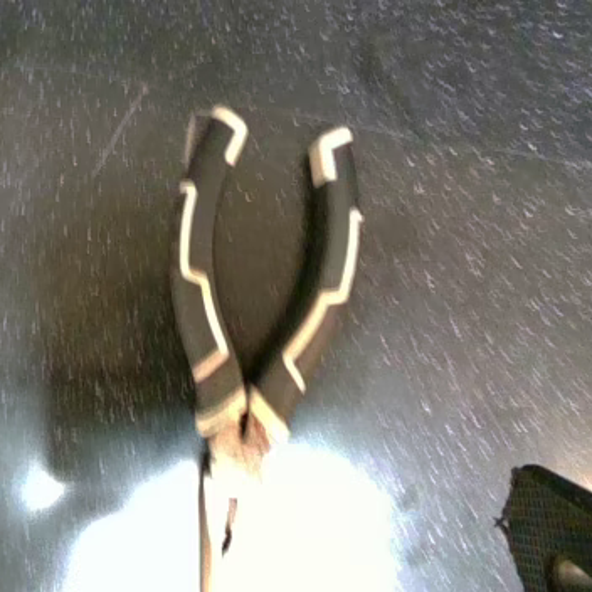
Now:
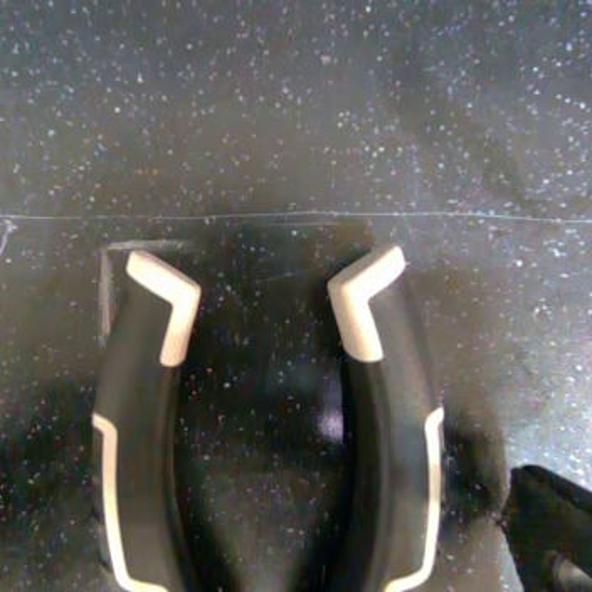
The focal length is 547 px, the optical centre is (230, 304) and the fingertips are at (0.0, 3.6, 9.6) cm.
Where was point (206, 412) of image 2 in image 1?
[233, 214]
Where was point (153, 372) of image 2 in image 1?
[220, 165]
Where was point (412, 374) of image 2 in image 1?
[347, 192]
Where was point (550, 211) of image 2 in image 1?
[430, 140]
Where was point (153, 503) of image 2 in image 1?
[208, 235]
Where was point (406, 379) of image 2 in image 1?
[344, 193]
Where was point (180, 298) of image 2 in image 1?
[239, 128]
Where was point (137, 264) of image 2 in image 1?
[219, 112]
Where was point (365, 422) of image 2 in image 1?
[321, 216]
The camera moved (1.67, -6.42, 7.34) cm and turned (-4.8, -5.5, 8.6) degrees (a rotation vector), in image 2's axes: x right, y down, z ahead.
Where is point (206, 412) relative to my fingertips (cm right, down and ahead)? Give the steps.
Same point in image 1: (233, 214)
Lens distortion: small
Corrected for the turn = (233, 214) rotated by (4.8, 5.5, -8.6) degrees = (269, 162)
Shift in y = 162 - 412 = -250 px
Pixels from centre = 162 - 304 = -142 px
Depth = (focal length * move down - pixels from centre * move ahead) / shift = (547 * (-6.42) - (-142) * 7.34) / (-250) = (-3511.74 - (-1042.28)) / (-250) = -2469.46 / (-250) = 9.9 cm
Right of the camera = (x - centre x) * depth / focal length = (206 - 230) * 9.9 / 547 = -0.4 cm
Down from the camera = (y - centre y) * depth / focal length = (412 - 304) * 9.9 / 547 = 2.0 cm
Offset = (right, down, depth) - fingertips = (-0.4, 2.0, 9.9) - (0.0, 3.6, 9.6) = (-0.4, -1.6, 0.3) cm
Is that point where the fingertips would close? maybe
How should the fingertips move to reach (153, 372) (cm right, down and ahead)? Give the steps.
Same point in image 1: (220, 165)
Lens distortion: small
Corrected for the turn = (220, 165) rotated by (4.8, 5.5, -8.6) degrees = (248, 114)
Shift in y = 114 - 372 = -258 px
Pixels from centre = 114 - 304 = -190 px
Depth = (focal length * move down - pixels from centre * move ahead) / shift = (547 * (-6.42) - (-190) * 7.34) / (-258) = (-3511.74 - (-1394.6)) / (-258) = -2117.14 / (-258) = 8.2 cm
Right of the camera = (x - centre x) * depth / focal length = (153 - 230) * 8.2 / 547 = -1.2 cm
Down from the camera = (y - centre y) * depth / focal length = (372 - 304) * 8.2 / 547 = 1.0 cm
Offset = (right, down, depth) - fingertips = (-1.2, 1.0, 8.2) - (0.0, 3.6, 9.6) = (-1.2, -2.6, -1.4) cm
Is that point where the fingertips would close? no
